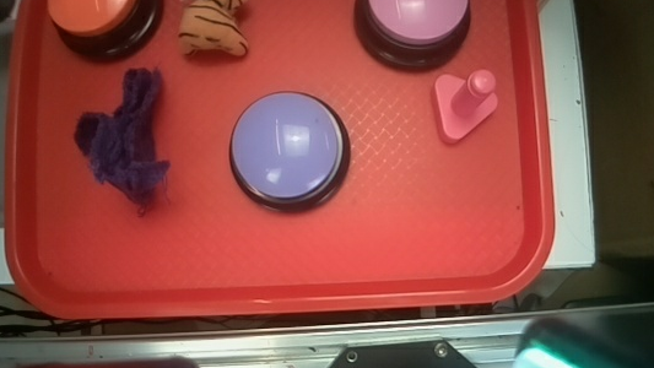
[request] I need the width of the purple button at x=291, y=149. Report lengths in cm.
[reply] 7.5 cm
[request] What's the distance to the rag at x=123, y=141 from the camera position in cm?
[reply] 25.4 cm
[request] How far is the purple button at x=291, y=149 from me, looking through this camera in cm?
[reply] 27.1 cm
